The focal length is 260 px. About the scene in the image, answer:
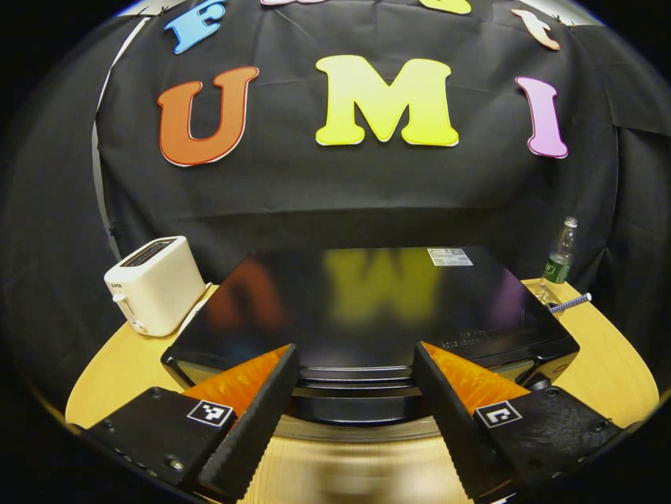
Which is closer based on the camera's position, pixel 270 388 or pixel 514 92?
pixel 270 388

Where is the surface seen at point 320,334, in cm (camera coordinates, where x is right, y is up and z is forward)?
(-1.1, -6.5, 16.7)

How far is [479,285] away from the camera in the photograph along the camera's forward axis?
20.1 centimetres

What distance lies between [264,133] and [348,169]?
21.7 centimetres

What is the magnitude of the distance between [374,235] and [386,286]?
345 millimetres

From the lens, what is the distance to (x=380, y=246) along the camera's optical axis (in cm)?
55.9

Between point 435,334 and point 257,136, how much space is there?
556mm

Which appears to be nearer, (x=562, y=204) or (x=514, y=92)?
(x=514, y=92)

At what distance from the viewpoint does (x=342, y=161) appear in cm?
50.5

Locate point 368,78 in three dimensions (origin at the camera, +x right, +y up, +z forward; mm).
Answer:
(61, 442, 433)

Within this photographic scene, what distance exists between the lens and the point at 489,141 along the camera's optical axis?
1.466 ft

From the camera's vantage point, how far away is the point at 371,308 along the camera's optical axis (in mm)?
190

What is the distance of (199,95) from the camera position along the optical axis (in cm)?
45.0

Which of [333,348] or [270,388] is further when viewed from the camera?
[333,348]

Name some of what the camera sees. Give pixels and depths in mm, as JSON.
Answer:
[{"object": "electric oven", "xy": [364, 308], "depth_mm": 190}]

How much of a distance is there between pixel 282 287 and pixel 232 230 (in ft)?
1.33

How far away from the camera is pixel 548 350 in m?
0.11

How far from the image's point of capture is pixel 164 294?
15.14 inches
